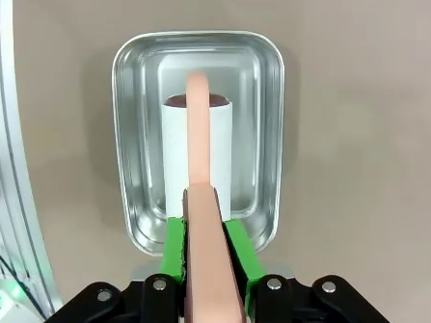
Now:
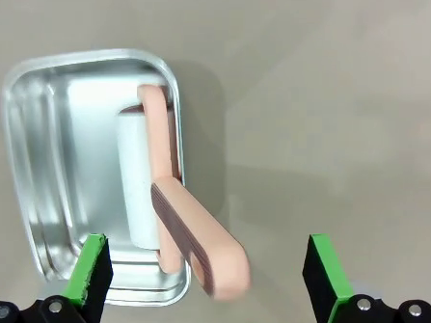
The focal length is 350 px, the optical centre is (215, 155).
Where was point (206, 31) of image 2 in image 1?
[290, 16]
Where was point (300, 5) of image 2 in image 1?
[365, 2]
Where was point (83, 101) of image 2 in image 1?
[173, 70]
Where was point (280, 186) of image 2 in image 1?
[341, 152]
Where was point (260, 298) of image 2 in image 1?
[315, 252]
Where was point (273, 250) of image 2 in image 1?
[330, 208]
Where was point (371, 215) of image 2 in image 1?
[409, 179]
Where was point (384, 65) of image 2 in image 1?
[425, 56]
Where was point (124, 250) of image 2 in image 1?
hidden
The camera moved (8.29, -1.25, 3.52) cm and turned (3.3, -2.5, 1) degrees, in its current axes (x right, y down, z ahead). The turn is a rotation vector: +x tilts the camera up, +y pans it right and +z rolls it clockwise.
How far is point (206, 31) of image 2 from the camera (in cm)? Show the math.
Same point in image 1: (290, 16)
Lens distortion: too large to triangulate
Estimated depth ≈ 25.4 cm
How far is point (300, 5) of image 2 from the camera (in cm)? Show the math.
Same point in image 1: (365, 2)
Lens distortion: too large to triangulate
Estimated depth ≈ 24.5 cm
